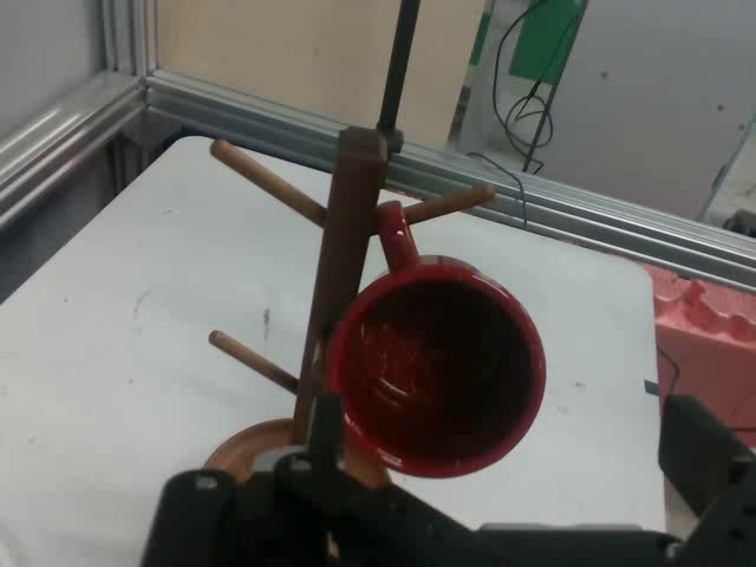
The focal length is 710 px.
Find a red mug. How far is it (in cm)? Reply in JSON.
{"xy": [437, 360], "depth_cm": 40.1}
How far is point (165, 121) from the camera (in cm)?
110.8
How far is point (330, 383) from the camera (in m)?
0.317
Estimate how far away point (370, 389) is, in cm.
39.7
